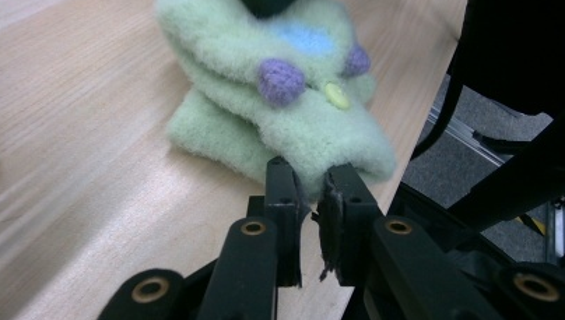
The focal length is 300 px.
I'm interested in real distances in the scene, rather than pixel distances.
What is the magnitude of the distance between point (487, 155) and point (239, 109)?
4.161 ft

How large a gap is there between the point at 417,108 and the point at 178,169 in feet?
0.474

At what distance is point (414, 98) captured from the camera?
0.622 feet

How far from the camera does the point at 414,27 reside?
22.5 cm

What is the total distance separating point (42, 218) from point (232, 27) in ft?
0.307

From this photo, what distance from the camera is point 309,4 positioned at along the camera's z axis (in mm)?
123

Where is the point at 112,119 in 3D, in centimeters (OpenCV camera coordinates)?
(-7.3, -1.7, 12.9)

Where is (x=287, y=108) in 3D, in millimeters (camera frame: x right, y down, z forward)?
(1, -16, 95)

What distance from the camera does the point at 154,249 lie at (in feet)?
0.366

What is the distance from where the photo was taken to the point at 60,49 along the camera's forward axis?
13.7cm

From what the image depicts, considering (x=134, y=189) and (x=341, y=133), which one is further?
(x=134, y=189)

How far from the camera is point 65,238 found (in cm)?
10.5

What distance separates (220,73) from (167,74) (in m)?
0.065

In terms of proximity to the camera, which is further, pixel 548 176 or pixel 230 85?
pixel 548 176

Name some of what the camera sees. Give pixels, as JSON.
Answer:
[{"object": "plush", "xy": [266, 95]}]

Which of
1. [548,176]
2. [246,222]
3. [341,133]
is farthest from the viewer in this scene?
[548,176]

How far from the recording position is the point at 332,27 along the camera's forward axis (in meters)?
0.124

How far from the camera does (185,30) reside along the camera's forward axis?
9.4 centimetres
